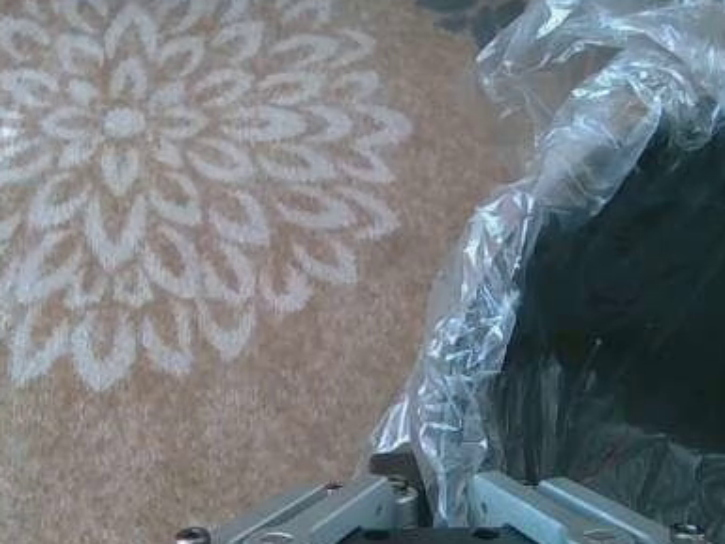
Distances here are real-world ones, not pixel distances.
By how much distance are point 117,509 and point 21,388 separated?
10.3cm

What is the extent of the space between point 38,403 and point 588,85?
16.11 inches

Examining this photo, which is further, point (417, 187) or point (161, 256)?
point (417, 187)

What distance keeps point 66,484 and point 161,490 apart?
0.185ft

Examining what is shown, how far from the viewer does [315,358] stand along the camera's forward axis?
0.51 m

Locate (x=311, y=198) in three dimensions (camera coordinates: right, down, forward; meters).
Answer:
(-0.039, -0.056, 0.577)

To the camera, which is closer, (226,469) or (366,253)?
(226,469)

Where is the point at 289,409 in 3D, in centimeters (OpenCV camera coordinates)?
(-4.8, 9.1, 49.1)

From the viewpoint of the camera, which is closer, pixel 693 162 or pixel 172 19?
pixel 693 162

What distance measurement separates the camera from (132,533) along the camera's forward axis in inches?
17.31

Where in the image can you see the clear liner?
[654,42]

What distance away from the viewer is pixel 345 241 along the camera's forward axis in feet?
1.84

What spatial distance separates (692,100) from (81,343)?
0.42 m

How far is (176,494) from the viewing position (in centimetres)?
45.4

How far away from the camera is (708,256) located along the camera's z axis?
226mm

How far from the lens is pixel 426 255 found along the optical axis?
564 mm

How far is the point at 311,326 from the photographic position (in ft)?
1.72

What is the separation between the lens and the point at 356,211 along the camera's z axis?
1.889 ft
